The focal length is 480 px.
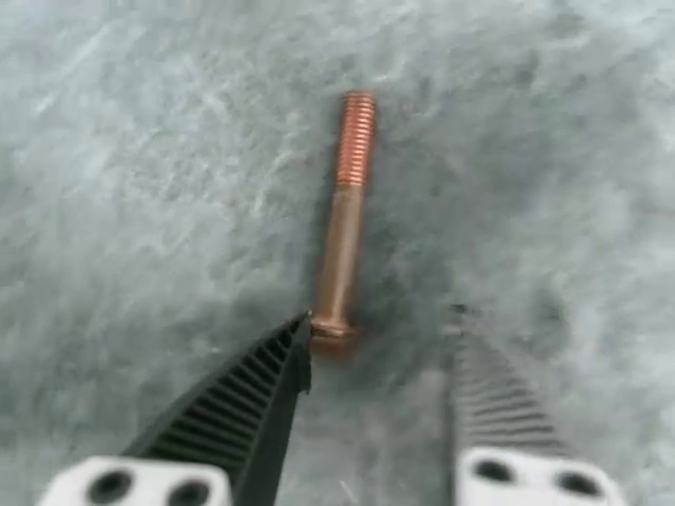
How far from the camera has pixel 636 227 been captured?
0.134m

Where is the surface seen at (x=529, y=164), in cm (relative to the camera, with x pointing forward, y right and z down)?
(13.5, 5.4, -2.5)

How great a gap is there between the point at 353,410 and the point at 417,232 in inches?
2.13

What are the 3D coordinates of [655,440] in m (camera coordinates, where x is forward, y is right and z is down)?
(0.132, 0.088, 0.052)

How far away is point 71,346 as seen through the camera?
0.456ft

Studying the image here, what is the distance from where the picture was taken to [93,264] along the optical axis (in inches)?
5.45

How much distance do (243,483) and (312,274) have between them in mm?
68

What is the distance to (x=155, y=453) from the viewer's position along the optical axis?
0.081m

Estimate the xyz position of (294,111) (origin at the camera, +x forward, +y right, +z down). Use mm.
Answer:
(136, -12, -40)

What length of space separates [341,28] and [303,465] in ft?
0.411

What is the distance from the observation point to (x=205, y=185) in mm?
137

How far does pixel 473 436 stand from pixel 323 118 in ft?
0.304

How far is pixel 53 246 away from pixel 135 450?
84mm

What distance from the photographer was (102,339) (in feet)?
0.455

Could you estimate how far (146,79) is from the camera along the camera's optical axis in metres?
0.138

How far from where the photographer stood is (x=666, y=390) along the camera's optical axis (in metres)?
0.132

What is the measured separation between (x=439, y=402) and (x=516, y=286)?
1.55 inches

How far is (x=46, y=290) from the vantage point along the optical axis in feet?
0.456
